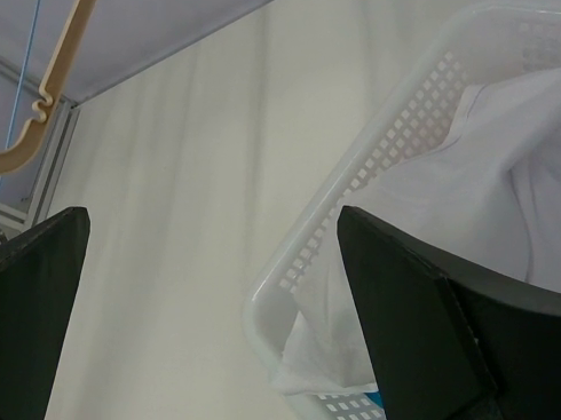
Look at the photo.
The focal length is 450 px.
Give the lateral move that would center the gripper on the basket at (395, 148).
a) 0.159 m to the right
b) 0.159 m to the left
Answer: a) 0.159 m to the right
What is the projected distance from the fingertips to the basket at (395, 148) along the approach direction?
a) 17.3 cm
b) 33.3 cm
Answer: a) 17.3 cm
